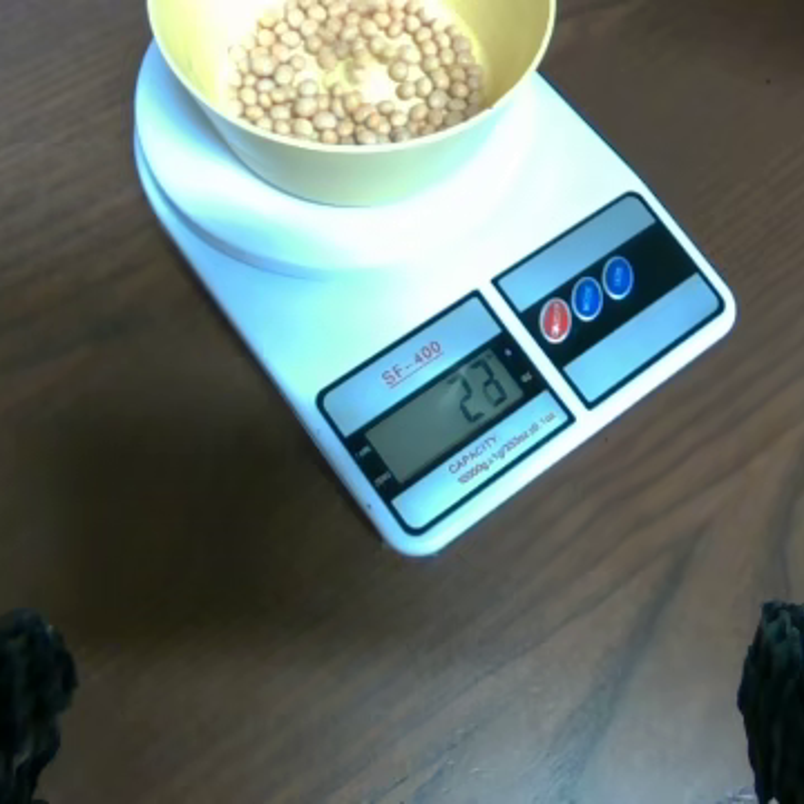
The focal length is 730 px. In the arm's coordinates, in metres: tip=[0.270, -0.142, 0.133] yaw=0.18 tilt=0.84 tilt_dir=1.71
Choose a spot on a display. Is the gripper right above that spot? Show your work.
Display: at (474, 394)
Going straight down, the gripper lands at: (388, 679)
Error right in the picture ≈ 0.027 m
Error up in the picture ≈ 0.088 m
Picture right, in the arm's axes = (cos(yaw), sin(yaw)) = (cos(0.18), sin(0.18)) = (0.984, 0.179)
Picture up, in the arm's axes = (-sin(yaw), cos(yaw)) = (-0.179, 0.984)
Move = error right × picture right + error up × picture up = 0.027 × (0.984, 0.179) + 0.088 × (-0.179, 0.984) = (0.011, 0.091) m
Target = tip + move = (0.270, -0.142) + (0.011, 0.091) = (0.281, -0.051) m
Length of the move = √(0.011² + 0.091²) = 0.092 m
Lined up (within 0.02 m)? 0.092 ≥ 0.02, so no
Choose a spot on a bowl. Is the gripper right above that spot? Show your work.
Bowl: at (329, 175)
Going straight down, the gripper lands at: (388, 679)
Error right in the picture ≈ -0.020 m
Error up in the picture ≈ 0.135 m
Picture right, in the arm's axes = (cos(yaw), sin(yaw)) = (cos(0.18), sin(0.18)) = (0.984, 0.179)
Picture up, in the arm's axes = (-sin(yaw), cos(yaw)) = (-0.179, 0.984)
Move = error right × picture right + error up × picture up = -0.020 × (0.984, 0.179) + 0.135 × (-0.179, 0.984) = (-0.044, 0.129) m
Target = tip + move = (0.270, -0.142) + (-0.044, 0.129) = (0.226, -0.013) m
Length of the move = √((-0.044)² + 0.129²) = 0.136 m
Lined up (within 0.02 m)? 0.136 ≥ 0.02, so no
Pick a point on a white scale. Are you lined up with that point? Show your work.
White scale: at (463, 320)
Going straight down, the gripper lands at: (388, 679)
Error right in the picture ≈ 0.024 m
Error up in the picture ≈ 0.113 m
Picture right, in the arm's axes = (cos(yaw), sin(yaw)) = (cos(0.18), sin(0.18)) = (0.984, 0.179)
Picture up, in the arm's axes = (-sin(yaw), cos(yaw)) = (-0.179, 0.984)
Move = error right × picture right + error up × picture up = 0.024 × (0.984, 0.179) + 0.113 × (-0.179, 0.984) = (0.003, 0.115) m
Target = tip + move = (0.270, -0.142) + (0.003, 0.115) = (0.273, -0.027) m
Length of the move = √(0.003² + 0.115²) = 0.115 m
Lined up (within 0.02 m)? 0.115 ≥ 0.02, so no
